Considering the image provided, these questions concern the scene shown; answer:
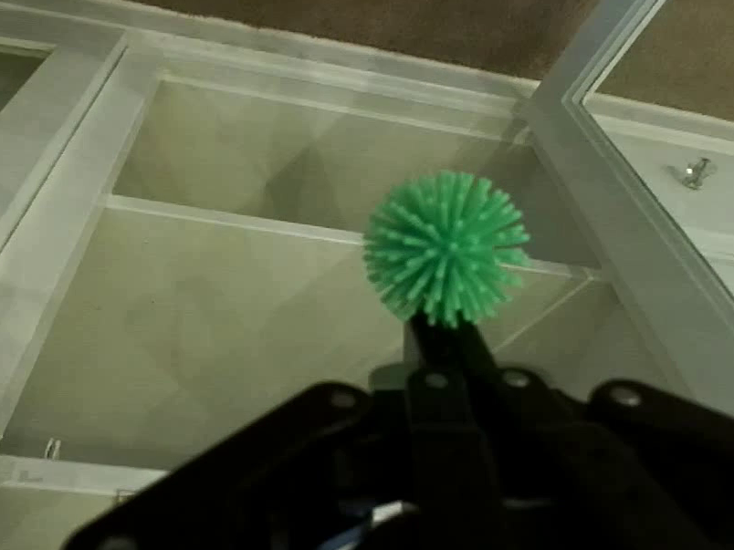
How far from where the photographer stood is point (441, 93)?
35.95 inches

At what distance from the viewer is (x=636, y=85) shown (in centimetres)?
100.2

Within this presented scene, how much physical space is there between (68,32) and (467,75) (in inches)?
20.93

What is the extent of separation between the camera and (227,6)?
88.2 cm

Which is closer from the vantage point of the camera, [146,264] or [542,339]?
[146,264]

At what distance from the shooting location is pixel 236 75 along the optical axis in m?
0.84

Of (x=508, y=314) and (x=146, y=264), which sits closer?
(x=146, y=264)

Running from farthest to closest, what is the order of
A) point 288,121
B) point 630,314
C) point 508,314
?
point 288,121 → point 508,314 → point 630,314

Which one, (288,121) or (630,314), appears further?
(288,121)

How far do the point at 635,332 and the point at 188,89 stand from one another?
1.903ft

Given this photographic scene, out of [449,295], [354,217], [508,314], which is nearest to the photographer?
[449,295]

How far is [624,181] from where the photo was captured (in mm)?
672

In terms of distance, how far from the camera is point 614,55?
30.87 inches

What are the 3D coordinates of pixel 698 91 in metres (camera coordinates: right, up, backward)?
(0.484, 0.270, -1.015)

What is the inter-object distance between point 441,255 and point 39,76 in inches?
24.59

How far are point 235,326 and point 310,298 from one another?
84 mm

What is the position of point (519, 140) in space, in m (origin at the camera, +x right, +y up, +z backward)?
(0.197, 0.177, -0.887)

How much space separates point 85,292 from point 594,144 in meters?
0.55

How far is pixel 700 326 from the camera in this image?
20.55 inches

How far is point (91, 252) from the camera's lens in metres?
0.60

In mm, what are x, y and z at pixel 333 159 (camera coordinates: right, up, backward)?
(-46, 156, -895)

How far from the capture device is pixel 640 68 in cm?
98.3

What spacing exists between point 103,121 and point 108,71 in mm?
128
